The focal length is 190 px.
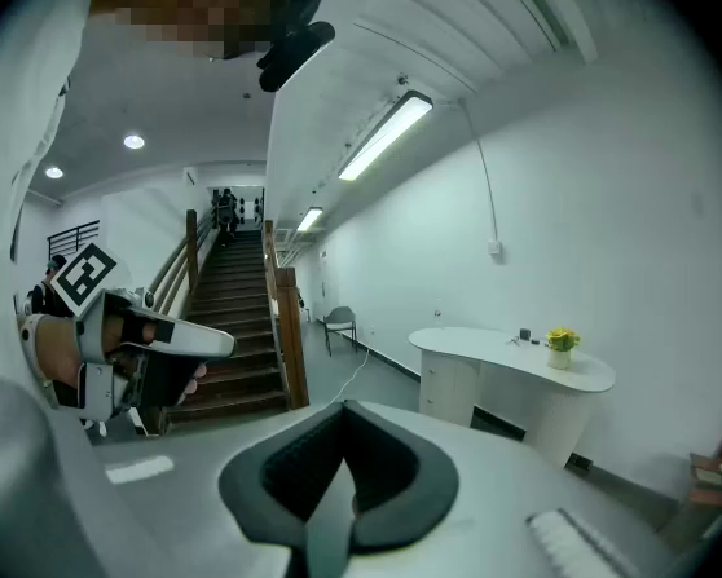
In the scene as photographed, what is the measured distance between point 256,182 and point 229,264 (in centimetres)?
218.5

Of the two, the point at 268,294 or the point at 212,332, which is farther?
the point at 268,294

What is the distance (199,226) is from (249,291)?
5.745ft

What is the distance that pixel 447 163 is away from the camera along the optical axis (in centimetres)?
143.8

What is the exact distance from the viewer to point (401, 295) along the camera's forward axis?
6.972 ft

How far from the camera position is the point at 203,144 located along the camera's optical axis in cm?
274.5

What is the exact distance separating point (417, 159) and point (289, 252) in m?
3.825

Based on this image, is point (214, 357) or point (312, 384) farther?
point (312, 384)

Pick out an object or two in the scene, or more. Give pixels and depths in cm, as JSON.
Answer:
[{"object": "chair", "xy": [339, 322], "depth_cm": 278.7}, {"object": "dark wooden staircase", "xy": [234, 322], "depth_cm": 216.8}, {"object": "dressing table", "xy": [511, 362], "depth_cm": 74.3}]

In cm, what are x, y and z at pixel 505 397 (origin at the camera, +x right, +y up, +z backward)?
(105.9, -75.5, -111.8)

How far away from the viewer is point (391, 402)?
1.642 metres

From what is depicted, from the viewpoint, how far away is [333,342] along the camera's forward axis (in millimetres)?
3397

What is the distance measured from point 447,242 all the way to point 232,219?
14.933 feet

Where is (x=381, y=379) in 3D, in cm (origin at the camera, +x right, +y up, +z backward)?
(24.1, -103.0, -208.0)

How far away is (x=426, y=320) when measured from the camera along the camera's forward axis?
1.835m

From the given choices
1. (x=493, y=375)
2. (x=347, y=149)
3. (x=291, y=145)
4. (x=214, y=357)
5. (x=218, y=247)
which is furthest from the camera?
(x=218, y=247)

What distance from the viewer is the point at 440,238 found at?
1616mm

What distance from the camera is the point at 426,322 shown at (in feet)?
6.027
